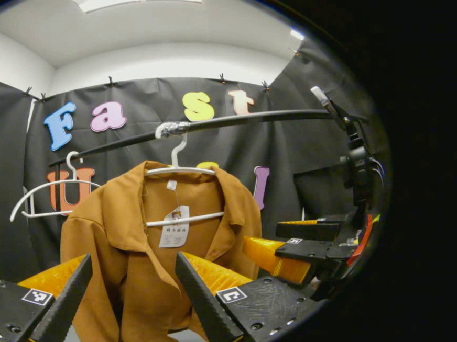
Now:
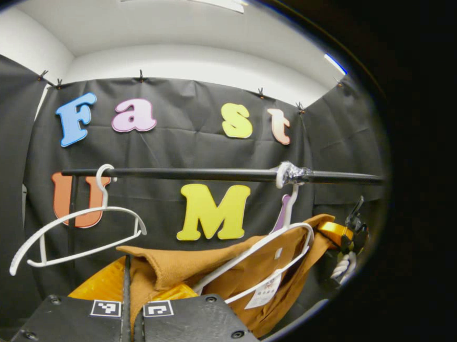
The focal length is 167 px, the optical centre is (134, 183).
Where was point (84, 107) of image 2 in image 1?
[66, 115]
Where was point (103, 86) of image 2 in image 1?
[80, 95]
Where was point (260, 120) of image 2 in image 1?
[222, 102]
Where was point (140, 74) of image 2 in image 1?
[110, 80]
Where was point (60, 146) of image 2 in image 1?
[51, 150]
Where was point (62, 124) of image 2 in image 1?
[50, 131]
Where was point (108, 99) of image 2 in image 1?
[85, 105]
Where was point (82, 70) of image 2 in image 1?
[62, 82]
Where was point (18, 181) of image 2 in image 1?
[19, 184]
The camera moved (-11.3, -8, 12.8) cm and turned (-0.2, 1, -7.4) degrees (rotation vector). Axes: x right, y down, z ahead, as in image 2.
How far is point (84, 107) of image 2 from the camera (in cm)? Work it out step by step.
Same point in image 1: (66, 115)
Lens distortion: too large to triangulate
Estimated depth ≈ 77.6 cm
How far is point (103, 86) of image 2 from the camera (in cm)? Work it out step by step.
Same point in image 1: (80, 95)
Lens distortion: too large to triangulate
Estimated depth ≈ 79.9 cm
